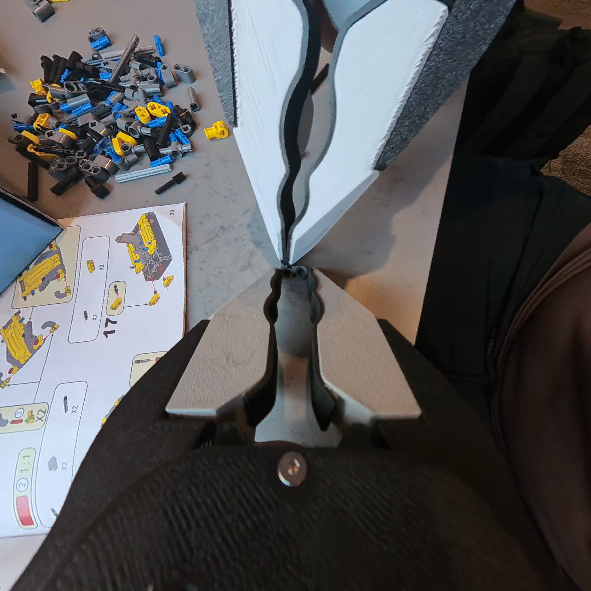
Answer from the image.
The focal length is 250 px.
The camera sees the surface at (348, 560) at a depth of 3.9 centimeters.
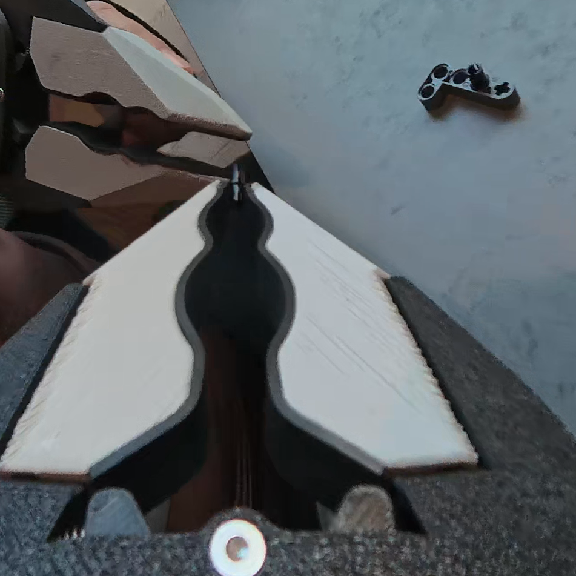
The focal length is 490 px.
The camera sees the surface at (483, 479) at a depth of 6.9 centimeters.
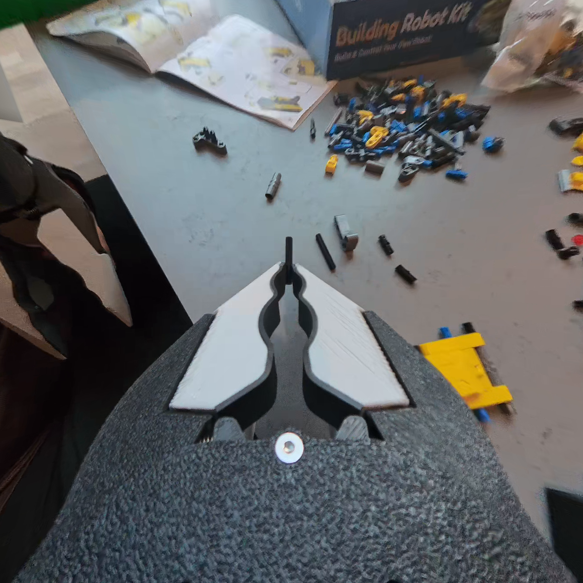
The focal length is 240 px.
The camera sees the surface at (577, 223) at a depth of 19.2 centimeters.
